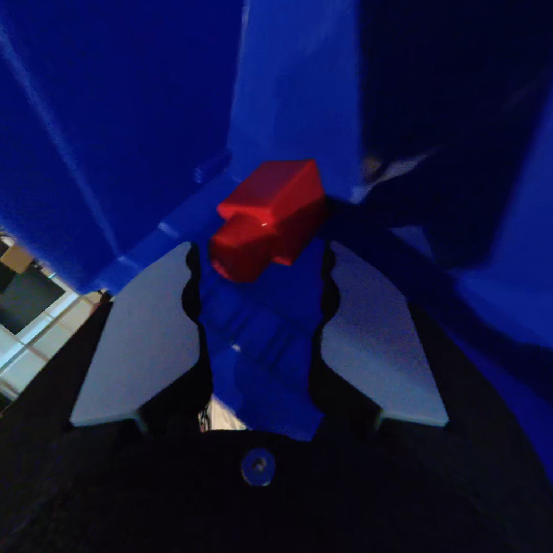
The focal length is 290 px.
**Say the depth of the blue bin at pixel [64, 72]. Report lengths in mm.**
About 67 mm

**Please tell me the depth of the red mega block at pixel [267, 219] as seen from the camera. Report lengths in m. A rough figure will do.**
About 0.11 m

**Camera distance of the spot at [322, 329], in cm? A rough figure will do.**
About 8 cm

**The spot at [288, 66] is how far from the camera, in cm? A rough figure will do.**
About 10 cm

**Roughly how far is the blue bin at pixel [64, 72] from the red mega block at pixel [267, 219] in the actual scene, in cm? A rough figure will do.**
About 7 cm

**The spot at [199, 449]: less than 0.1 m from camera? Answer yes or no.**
Yes

